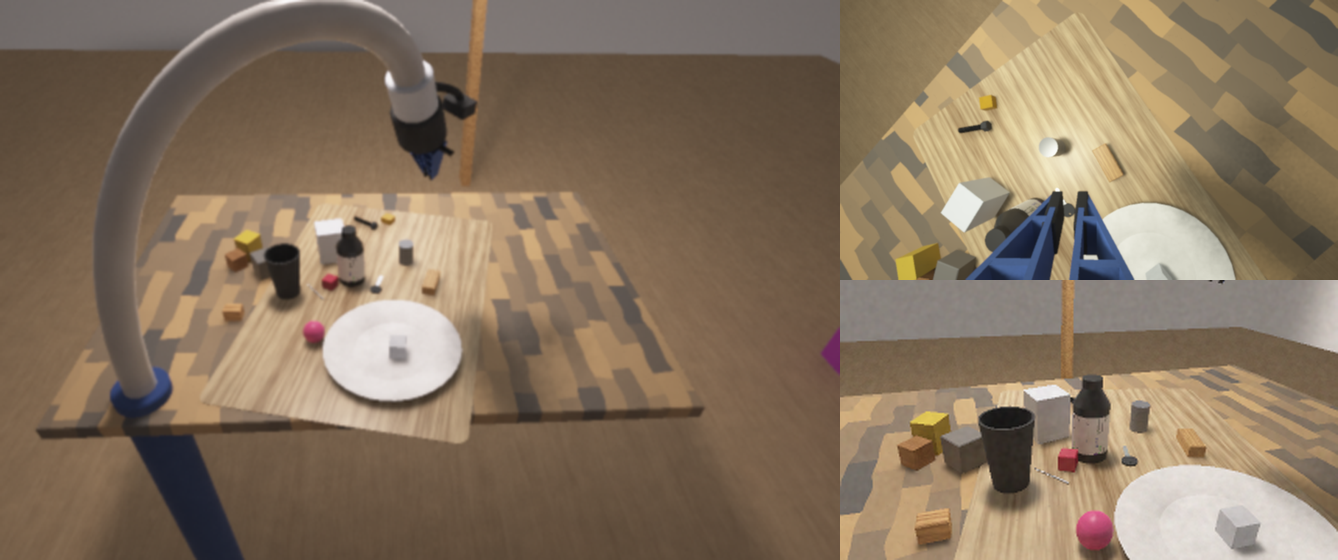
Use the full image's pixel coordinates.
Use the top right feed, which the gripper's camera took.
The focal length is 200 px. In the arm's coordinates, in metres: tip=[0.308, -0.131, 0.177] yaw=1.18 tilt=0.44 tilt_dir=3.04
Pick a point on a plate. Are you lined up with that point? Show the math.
Plate: at (1166, 243)
Where the gripper would land: (1105, 169)
Gap right in the image ≈ 0.101 m
Gap up in the image ≈ -0.125 m
Image right, in the arm's axes = (cos(yaw), sin(yaw)) = (cos(1.18), sin(1.18)) = (0.381, 0.925)
Image up, in the arm's axes = (-sin(yaw), cos(yaw)) = (-0.925, 0.381)
Move = gap right · image right + gap up · image up = 0.101 · (0.381, 0.925) + (-0.125) · (-0.925, 0.381) = (0.154, 0.046) m
Goal = tip + move = (0.308, -0.131) + (0.154, 0.046) = (0.462, -0.085) m
Distance to move = √(0.154² + 0.046²) = 0.161 m
Lined up (within 0.02 m)? 0.161 ≥ 0.02, so no
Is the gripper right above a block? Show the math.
Block: at (1108, 162)
Where the gripper would land: (1105, 169)
Gap right in the image ≈ 0.004 m
Gap up in the image ≈ 0.010 m
Image right, in the arm's axes = (cos(yaw), sin(yaw)) = (cos(1.18), sin(1.18)) = (0.381, 0.925)
Image up, in the arm's axes = (-sin(yaw), cos(yaw)) = (-0.925, 0.381)
Move = gap right · image right + gap up · image up = 0.004 · (0.381, 0.925) + 0.010 · (-0.925, 0.381) = (-0.008, 0.008) m
Goal = tip + move = (0.308, -0.131) + (-0.008, 0.008) = (0.300, -0.123) m
Distance to move = √((-0.008)² + 0.008²) = 0.011 m
Lined up (within 0.02 m)? 0.011 < 0.02, so yes
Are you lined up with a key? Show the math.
Key: at (1068, 208)
Where the gripper would land: (1105, 169)
Gap right in the image ≈ -0.070 m
Gap up in the image ≈ -0.074 m
Image right, in the arm's axes = (cos(yaw), sin(yaw)) = (cos(1.18), sin(1.18)) = (0.381, 0.925)
Image up, in the arm's axes = (-sin(yaw), cos(yaw)) = (-0.925, 0.381)
Move = gap right · image right + gap up · image up = -0.070 · (0.381, 0.925) + (-0.074) · (-0.925, 0.381) = (0.042, -0.093) m
Goal = tip + move = (0.308, -0.131) + (0.042, -0.093) = (0.350, -0.224) m
Distance to move = √(0.042² + (-0.093)²) = 0.102 m
Lined up (within 0.02 m)? 0.102 ≥ 0.02, so no
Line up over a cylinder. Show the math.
Cylinder: at (1052, 147)
Where the gripper would land: (1105, 169)
Gap right in the image ≈ -0.087 m
Gap up in the image ≈ 0.037 m
Image right, in the arm's axes = (cos(yaw), sin(yaw)) = (cos(1.18), sin(1.18)) = (0.381, 0.925)
Image up, in the arm's axes = (-sin(yaw), cos(yaw)) = (-0.925, 0.381)
Move = gap right · image right + gap up · image up = -0.087 · (0.381, 0.925) + 0.037 · (-0.925, 0.381) = (-0.067, -0.066) m
Goal = tip + move = (0.308, -0.131) + (-0.067, -0.066) = (0.241, -0.197) m
Distance to move = √((-0.067)² + (-0.066)²) = 0.094 m
Lined up to begin with (within 0.02 m)? 0.094 ≥ 0.02, so no
